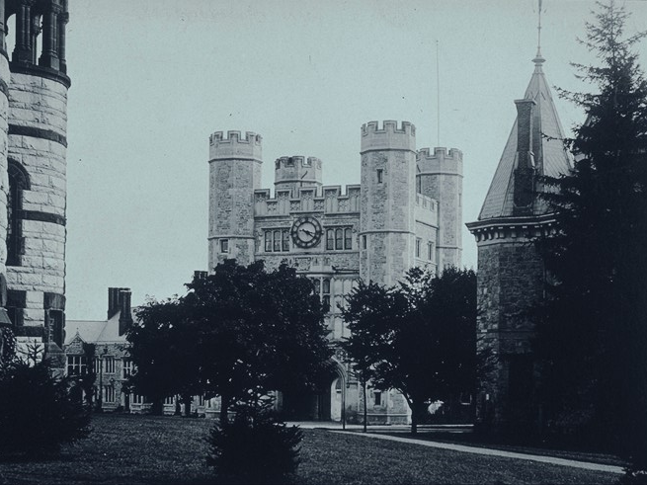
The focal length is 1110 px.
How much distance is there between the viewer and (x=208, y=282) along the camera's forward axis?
44340 millimetres

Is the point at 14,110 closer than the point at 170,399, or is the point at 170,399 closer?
the point at 14,110

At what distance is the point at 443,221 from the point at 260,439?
2422 inches

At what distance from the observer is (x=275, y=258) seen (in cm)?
7279

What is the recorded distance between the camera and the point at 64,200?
23.7 meters

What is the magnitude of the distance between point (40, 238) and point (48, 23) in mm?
4607

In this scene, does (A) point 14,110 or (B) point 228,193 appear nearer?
(A) point 14,110

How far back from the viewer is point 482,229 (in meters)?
41.6

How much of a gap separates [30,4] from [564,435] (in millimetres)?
23264

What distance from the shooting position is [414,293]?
4825 cm

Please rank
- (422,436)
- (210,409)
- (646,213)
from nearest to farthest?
(646,213), (422,436), (210,409)

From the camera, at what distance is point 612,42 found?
85.3 feet

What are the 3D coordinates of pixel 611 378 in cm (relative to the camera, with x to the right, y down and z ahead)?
(503, 238, 1946)

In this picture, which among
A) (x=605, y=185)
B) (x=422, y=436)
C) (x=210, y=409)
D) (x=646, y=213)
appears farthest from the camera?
(x=210, y=409)

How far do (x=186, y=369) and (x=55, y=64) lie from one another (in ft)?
72.4

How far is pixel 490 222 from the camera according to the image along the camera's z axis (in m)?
41.2

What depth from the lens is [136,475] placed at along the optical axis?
51.1ft

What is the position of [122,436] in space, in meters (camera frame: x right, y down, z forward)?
(-3.87, 3.74, 21.45)

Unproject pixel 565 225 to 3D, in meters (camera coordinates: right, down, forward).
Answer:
(5.84, -0.41, 26.91)

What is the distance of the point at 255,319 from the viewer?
43.0 m

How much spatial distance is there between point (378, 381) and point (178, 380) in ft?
28.9

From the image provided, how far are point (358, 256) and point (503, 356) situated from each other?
98.6ft

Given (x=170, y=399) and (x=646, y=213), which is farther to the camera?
(x=170, y=399)
